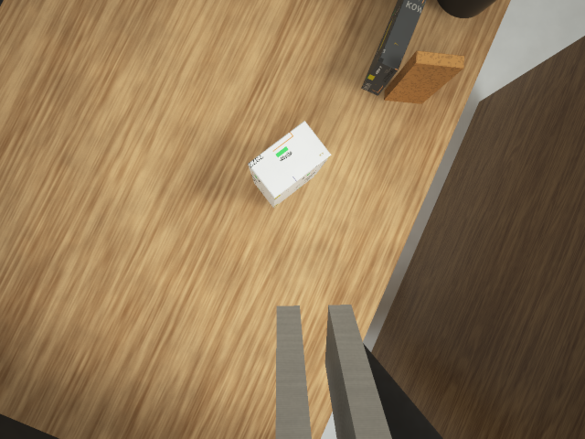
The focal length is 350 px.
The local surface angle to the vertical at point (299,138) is 90 degrees.
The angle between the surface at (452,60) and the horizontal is 1 degree.
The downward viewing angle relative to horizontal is 86 degrees.
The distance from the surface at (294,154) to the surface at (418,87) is 17.6 cm.
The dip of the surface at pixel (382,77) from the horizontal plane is 90 degrees.
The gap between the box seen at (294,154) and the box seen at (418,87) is 12.0 cm.
